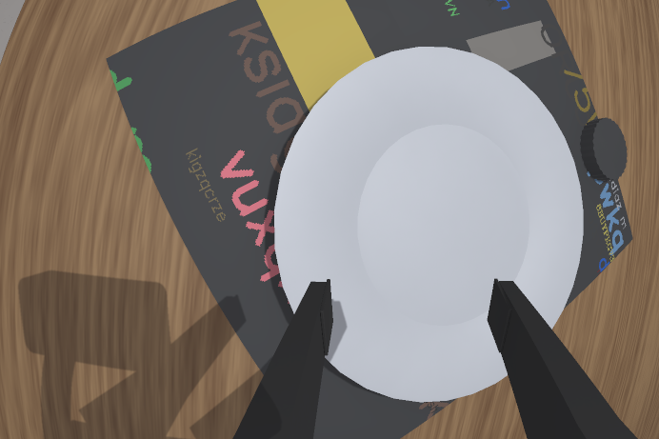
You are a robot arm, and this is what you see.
### sideways offset the cap vs gripper
right by 17.7 cm

### sideways offset point (68, 152) vs gripper
left by 17.9 cm

### sideways offset the plate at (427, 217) vs gripper
right by 1.9 cm

